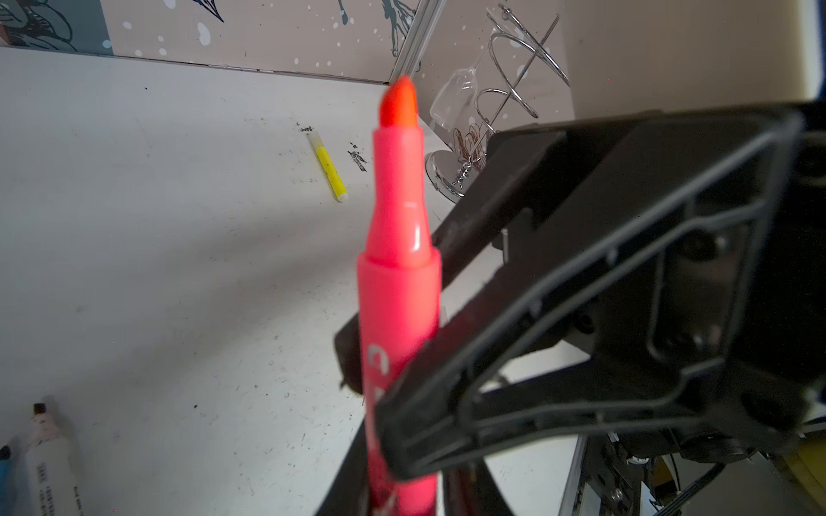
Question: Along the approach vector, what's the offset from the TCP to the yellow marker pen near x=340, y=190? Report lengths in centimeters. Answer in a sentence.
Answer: In the pointing direction, the distance still to close between the jaws and the yellow marker pen near x=340, y=190 is 33.3cm.

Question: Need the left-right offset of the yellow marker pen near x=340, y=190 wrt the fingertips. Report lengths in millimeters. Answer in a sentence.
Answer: The lateral move that lines the hand up with the yellow marker pen near x=340, y=190 is 98mm to the left.

